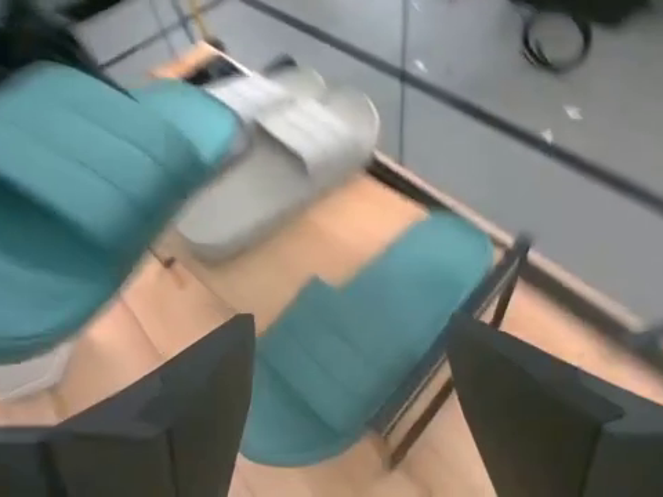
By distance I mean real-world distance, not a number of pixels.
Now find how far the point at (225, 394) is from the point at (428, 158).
187.7 cm.
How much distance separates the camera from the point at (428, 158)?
186.4 cm.
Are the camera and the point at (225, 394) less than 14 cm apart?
Yes.
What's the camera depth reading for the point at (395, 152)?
191.2 cm.
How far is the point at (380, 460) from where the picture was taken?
45.8 cm.
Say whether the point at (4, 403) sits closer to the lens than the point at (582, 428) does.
No.
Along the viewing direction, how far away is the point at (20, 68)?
24.7 cm.
